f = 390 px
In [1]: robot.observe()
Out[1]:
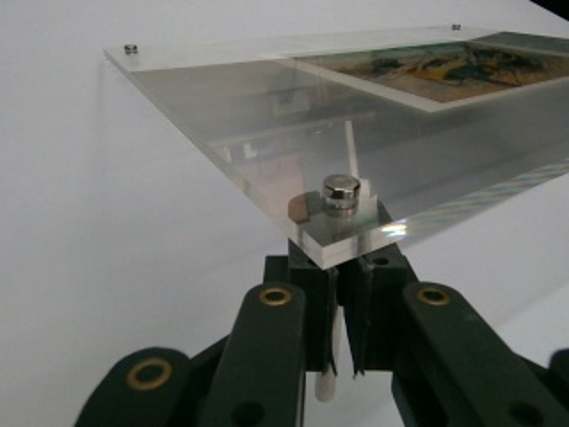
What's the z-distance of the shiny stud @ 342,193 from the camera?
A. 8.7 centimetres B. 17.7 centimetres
A

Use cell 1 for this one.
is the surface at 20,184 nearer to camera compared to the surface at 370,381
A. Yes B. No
B

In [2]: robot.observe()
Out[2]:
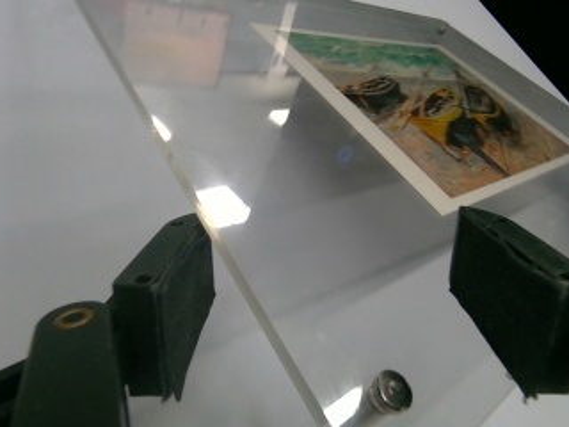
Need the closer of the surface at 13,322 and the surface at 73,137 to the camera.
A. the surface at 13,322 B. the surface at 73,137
A

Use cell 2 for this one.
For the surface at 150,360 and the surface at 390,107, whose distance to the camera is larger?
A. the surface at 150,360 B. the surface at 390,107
B

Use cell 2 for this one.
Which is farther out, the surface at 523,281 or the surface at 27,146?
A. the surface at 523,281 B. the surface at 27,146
B

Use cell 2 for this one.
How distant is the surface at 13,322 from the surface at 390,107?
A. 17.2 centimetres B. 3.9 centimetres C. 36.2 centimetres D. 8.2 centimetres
A

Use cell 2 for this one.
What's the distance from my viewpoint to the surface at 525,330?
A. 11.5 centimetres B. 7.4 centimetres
B

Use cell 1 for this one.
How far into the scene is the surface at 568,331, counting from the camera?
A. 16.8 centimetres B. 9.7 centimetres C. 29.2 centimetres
A

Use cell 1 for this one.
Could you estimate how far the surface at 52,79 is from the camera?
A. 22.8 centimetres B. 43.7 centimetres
A

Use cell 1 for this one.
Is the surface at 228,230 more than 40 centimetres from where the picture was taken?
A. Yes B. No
B

